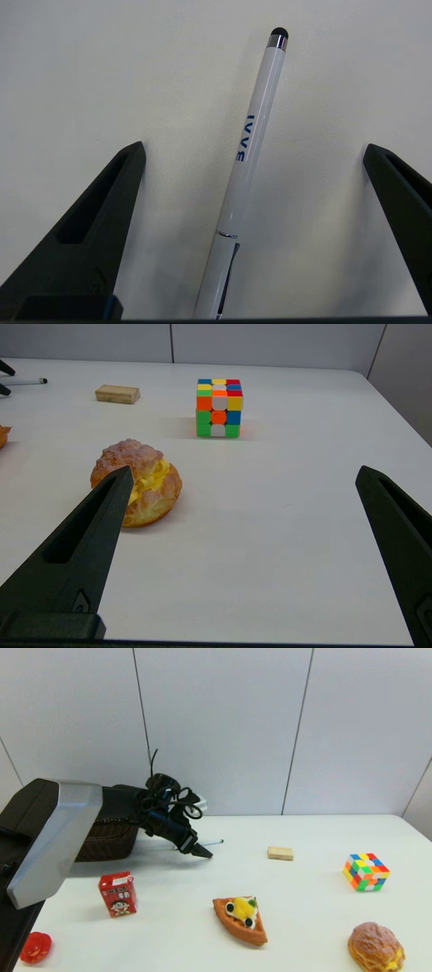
[request] camera to the point at (213,120) distance pls
(Unit: centimeters) Roughly is fine.
[reply] 13 centimetres
[request] Camera-to-point at (361,256) range in centimeters? Roughly is fine.
[reply] 12 centimetres
[request] What distance separates the pen at (255,135) from the camera in centimeters? Roughly is fine.
[reply] 13 centimetres
[request] Find the distance between the point at (180,253) and the camera. (Unit: centimeters) Roughly is fine.
[reply] 13 centimetres
